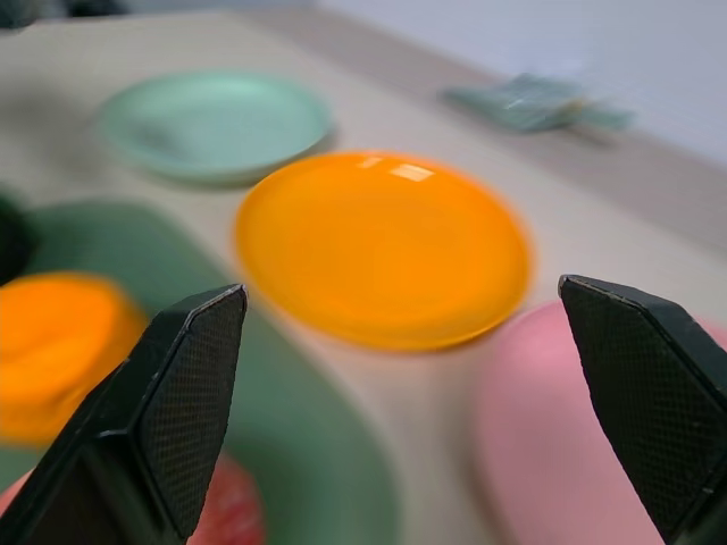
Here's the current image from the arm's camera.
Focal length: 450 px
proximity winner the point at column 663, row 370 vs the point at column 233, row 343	the point at column 663, row 370
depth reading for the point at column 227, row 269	29 centimeters
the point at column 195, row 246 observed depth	30 centimeters
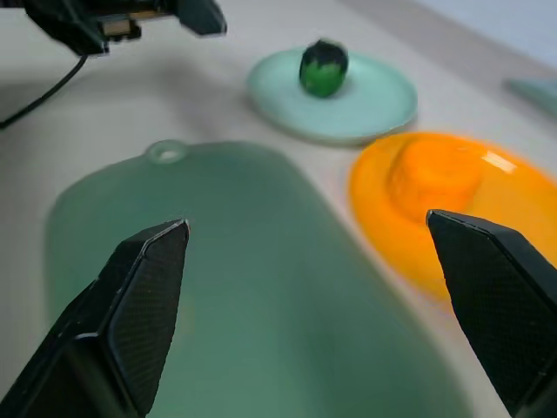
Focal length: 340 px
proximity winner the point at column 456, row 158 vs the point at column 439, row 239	the point at column 439, row 239
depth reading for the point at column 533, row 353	6 centimeters
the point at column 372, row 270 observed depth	26 centimeters
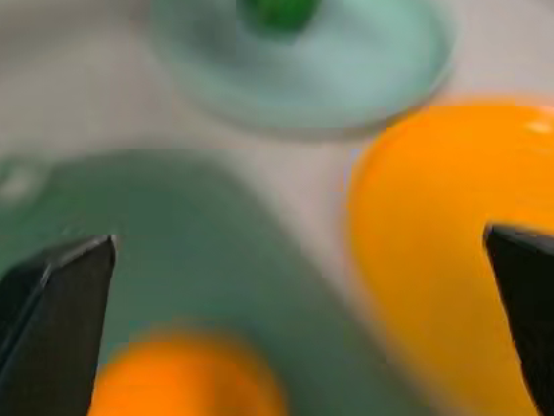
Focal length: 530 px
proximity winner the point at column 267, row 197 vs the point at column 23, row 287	the point at column 23, row 287
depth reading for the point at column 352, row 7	40 centimeters
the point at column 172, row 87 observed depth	33 centimeters
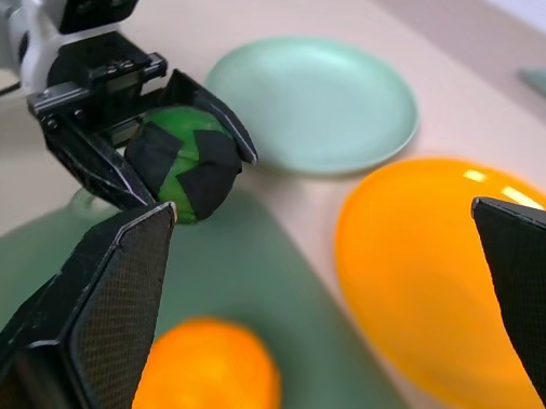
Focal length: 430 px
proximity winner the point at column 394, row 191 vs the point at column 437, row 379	the point at column 437, row 379
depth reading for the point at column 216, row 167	21 centimeters
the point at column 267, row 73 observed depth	43 centimeters
